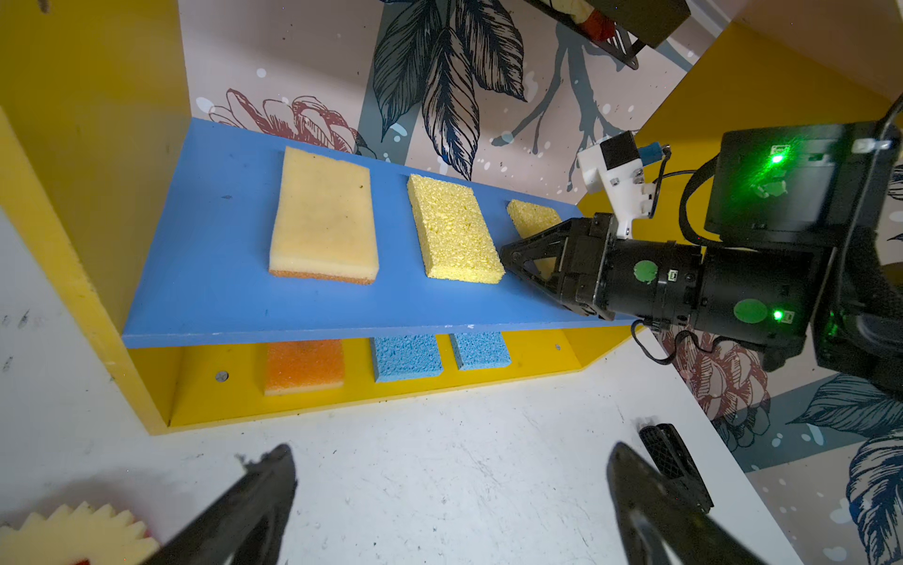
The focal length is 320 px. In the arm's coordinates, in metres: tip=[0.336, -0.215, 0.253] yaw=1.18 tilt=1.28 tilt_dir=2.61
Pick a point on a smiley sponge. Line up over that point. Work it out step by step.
Smiley sponge: at (73, 533)
Where the gripper would land: (319, 557)
Gap right in the picture ≈ -0.144 m
Gap up in the picture ≈ 0.002 m
Picture right, in the arm's axes = (cos(yaw), sin(yaw)) = (cos(1.18), sin(1.18)) = (0.381, 0.925)
Picture up, in the arm's axes = (-sin(yaw), cos(yaw)) = (-0.925, 0.381)
Move = gap right · picture right + gap up · picture up = -0.144 · (0.381, 0.925) + 0.002 · (-0.925, 0.381) = (-0.057, -0.132) m
New position = tip + move = (0.336, -0.215) + (-0.057, -0.132) = (0.279, -0.347) m
Distance to move = √((-0.057)² + (-0.132)²) = 0.144 m
Lined up before the move (within 0.02 m)? 0.144 ≥ 0.02, so no
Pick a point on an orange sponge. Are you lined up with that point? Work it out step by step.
Orange sponge: at (304, 364)
Where the gripper would land: (319, 557)
Gap right in the picture ≈ -0.053 m
Gap up in the picture ≈ 0.127 m
Picture right, in the arm's axes = (cos(yaw), sin(yaw)) = (cos(1.18), sin(1.18)) = (0.381, 0.925)
Picture up, in the arm's axes = (-sin(yaw), cos(yaw)) = (-0.925, 0.381)
Move = gap right · picture right + gap up · picture up = -0.053 · (0.381, 0.925) + 0.127 · (-0.925, 0.381) = (-0.138, -0.001) m
New position = tip + move = (0.336, -0.215) + (-0.138, -0.001) = (0.198, -0.216) m
Distance to move = √((-0.138)² + (-0.001)²) = 0.138 m
Lined up (within 0.02 m)? 0.138 ≥ 0.02, so no
